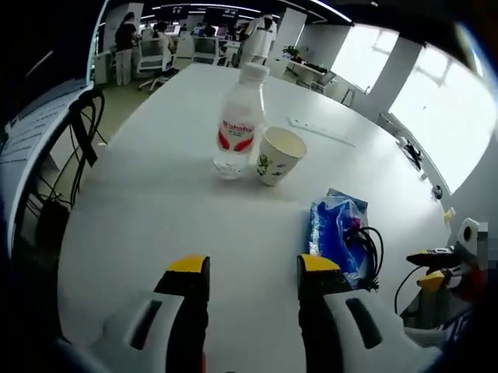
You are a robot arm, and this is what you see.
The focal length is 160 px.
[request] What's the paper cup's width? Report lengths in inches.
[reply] 2.4
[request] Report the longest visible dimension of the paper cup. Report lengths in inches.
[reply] 3.4
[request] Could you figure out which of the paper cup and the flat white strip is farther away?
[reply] flat white strip
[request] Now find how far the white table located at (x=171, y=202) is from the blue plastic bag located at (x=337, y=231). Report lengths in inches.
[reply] 9.7
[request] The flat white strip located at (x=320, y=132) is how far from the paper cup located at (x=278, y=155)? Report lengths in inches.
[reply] 13.7
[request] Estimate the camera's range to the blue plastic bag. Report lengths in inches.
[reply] 8.5
